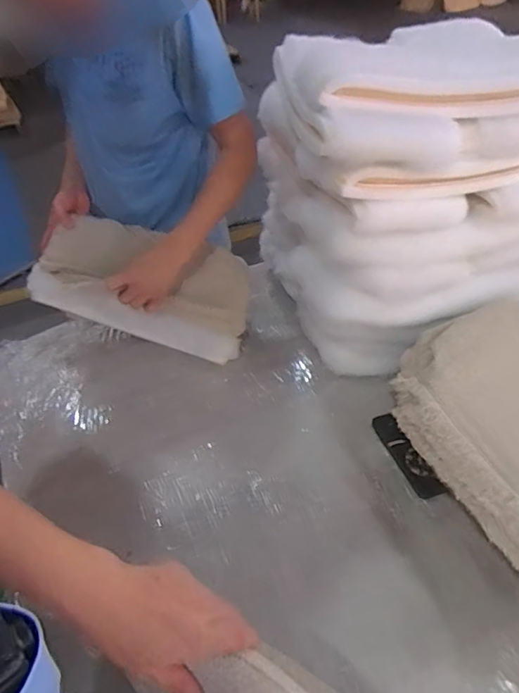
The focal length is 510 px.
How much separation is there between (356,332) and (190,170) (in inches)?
18.67

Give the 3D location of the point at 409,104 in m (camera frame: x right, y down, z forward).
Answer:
(0.200, -0.322, 0.685)

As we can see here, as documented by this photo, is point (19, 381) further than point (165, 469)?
Yes

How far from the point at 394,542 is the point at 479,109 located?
62.5 cm

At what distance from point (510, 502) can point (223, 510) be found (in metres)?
0.41

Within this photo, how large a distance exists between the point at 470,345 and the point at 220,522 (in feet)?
1.54

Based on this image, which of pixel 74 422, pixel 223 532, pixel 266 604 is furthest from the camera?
pixel 74 422

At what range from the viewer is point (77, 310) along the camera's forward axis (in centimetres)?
105.7

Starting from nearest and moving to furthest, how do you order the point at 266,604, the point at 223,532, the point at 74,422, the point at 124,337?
the point at 266,604, the point at 223,532, the point at 74,422, the point at 124,337

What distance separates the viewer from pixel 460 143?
2.384ft

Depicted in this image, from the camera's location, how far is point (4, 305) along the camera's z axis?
91.98 inches

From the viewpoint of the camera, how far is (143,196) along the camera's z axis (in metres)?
1.10

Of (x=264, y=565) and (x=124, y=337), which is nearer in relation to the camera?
(x=264, y=565)

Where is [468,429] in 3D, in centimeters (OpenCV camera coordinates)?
(29.5, 11.8, 72.5)

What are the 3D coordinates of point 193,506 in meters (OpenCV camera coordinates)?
(-0.104, 0.248, 0.801)

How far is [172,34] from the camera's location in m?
0.90

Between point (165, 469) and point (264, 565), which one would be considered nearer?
point (264, 565)

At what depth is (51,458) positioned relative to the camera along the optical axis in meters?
0.89

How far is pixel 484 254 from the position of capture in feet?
2.74

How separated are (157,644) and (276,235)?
85.0 cm

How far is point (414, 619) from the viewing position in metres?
0.66

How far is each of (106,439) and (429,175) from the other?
69.1cm

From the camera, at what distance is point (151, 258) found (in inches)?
36.80
